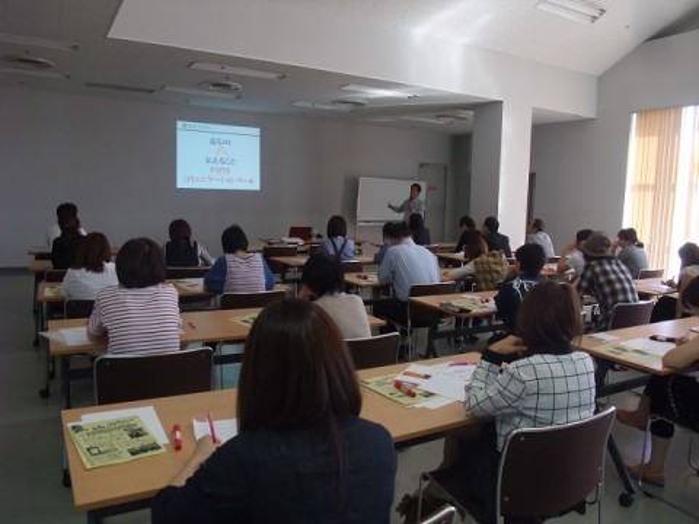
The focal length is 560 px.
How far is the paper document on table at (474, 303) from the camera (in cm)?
425.4
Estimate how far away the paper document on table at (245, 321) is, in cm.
346.9
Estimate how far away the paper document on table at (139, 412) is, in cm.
188.9
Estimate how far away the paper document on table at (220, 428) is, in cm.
182.2
